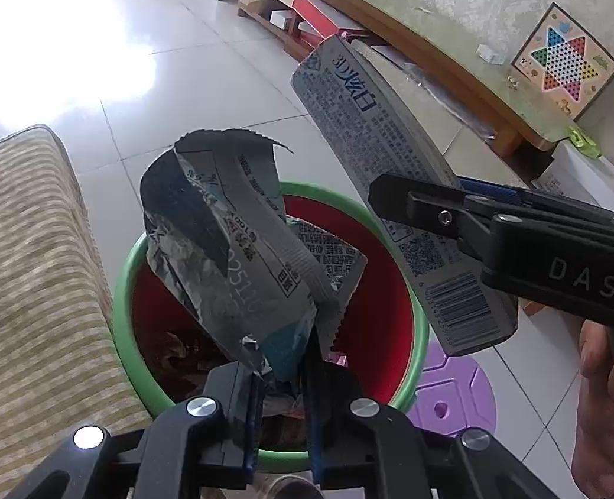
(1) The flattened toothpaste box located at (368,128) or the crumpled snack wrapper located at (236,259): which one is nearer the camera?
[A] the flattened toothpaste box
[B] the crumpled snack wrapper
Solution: [B]
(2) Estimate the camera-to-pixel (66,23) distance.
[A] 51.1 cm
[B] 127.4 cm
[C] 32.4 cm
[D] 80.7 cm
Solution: [B]
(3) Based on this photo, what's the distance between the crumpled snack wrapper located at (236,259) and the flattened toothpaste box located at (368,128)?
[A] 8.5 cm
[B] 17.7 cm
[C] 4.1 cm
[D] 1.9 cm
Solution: [A]
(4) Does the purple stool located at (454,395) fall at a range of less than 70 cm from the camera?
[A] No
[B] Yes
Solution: [B]
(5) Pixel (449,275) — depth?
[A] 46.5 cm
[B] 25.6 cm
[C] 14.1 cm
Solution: [C]
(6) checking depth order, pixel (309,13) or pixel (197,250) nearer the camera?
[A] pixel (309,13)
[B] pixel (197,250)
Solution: [B]
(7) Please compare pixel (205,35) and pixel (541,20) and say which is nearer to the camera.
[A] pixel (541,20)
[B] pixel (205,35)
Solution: [A]
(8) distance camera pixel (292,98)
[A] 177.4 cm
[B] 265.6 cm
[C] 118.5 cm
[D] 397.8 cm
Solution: [C]
